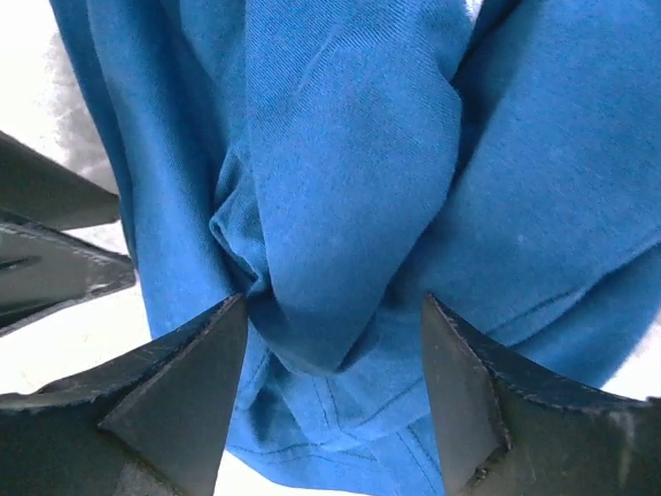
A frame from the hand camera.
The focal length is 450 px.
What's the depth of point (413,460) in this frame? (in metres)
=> 0.184m.
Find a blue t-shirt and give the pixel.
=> (350,148)
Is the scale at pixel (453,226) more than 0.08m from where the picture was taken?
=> The camera can't see the scale from here.
